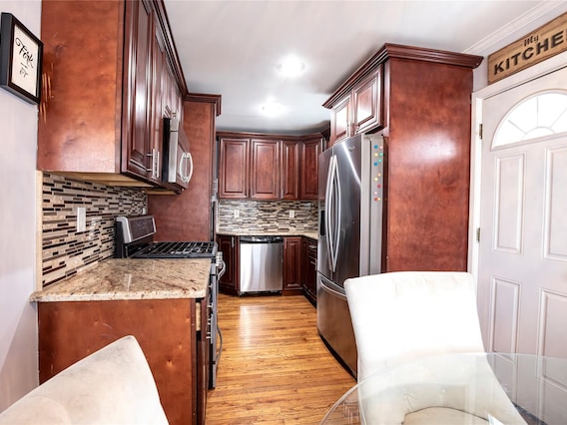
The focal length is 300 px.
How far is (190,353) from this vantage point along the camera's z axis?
130 cm

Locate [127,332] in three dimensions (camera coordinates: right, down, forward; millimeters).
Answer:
(-651, 501, 1247)

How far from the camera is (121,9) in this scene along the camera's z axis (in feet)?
3.95

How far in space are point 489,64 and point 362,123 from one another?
0.89 metres

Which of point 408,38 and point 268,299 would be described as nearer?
point 408,38

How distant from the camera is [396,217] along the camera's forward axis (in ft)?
6.89

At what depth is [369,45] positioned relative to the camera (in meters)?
2.13

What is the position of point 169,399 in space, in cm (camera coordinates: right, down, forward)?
(-50, 81, 130)

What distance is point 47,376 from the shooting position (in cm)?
120

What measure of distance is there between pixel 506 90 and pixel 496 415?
189 centimetres

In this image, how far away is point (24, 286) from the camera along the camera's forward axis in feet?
3.66

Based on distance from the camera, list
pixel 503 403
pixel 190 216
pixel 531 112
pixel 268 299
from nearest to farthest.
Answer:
pixel 503 403 → pixel 531 112 → pixel 190 216 → pixel 268 299

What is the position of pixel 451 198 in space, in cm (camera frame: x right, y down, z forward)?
(120, -10, 220)

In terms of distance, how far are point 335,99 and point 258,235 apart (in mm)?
2067

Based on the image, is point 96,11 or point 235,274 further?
point 235,274

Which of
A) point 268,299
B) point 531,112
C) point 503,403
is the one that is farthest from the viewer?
point 268,299

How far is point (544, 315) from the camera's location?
5.73 ft

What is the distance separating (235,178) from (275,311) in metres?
1.92

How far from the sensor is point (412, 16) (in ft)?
5.91

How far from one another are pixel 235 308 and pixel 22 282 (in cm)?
272

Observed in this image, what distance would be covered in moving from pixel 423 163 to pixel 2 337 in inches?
92.9

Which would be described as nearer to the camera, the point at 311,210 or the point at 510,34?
the point at 510,34

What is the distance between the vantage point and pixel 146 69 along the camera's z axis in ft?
4.96
